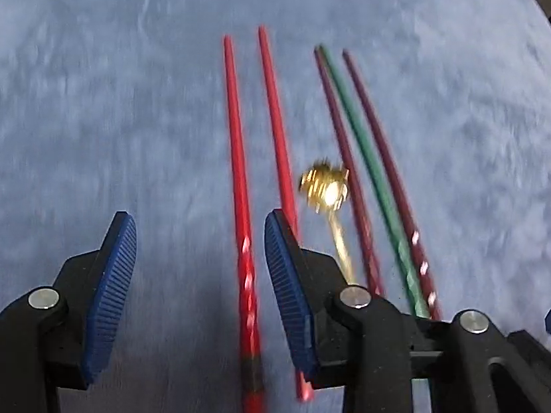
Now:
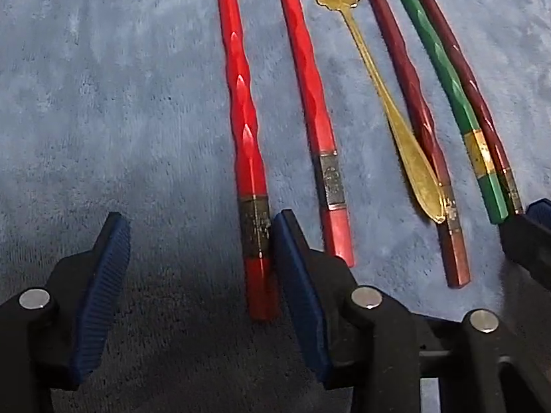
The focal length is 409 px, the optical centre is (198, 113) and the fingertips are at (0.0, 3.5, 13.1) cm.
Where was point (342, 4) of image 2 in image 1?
[329, 208]
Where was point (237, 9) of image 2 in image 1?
[248, 216]
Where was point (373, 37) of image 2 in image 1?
[349, 233]
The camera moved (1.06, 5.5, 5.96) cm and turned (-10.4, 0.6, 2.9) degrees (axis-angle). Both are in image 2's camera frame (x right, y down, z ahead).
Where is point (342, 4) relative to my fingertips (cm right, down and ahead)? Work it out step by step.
Same point in image 1: (329, 208)
Lens distortion: too large to triangulate
Depth by eye ≈ 16.4 cm
Right of the camera ≈ 6.2 cm
Down from the camera ≈ -4.7 cm
From the fingertips = (right, down, depth) - fingertips = (6.2, -4.7, 16.4) - (0.0, 3.5, 13.1) = (6.2, -8.2, 3.3) cm
Would the fingertips close on that exact spot? no
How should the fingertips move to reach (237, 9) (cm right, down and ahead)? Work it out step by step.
Same point in image 1: (248, 216)
Lens distortion: small
Without the rotation = (248, 216) rotated by (10.4, -0.6, -2.9) degrees = (245, 137)
Disparity in y = 137 - 9 = 128 px
Pixels from centre = 137 - 113 = 24 px
Depth = (focal length × move down - pixels from centre × move ahead) / disparity = (409 × 5.5 - 24 × 5.96) / 128 = (2249.5 - 143.04) / 128 = 2106.46 / 128 = 16.5 cm
Right of the camera = (x - centre x) × depth / focal length = (237 - 198) × 16.5 / 409 = 1.6 cm
Down from the camera = (y - centre y) × depth / focal length = (9 - 113) × 16.5 / 409 = -4.2 cm
From the fingertips = (right, down, depth) - fingertips = (1.6, -4.2, 16.5) - (0.0, 3.5, 13.1) = (1.6, -7.7, 3.4) cm
Would the fingertips close on that exact spot? no
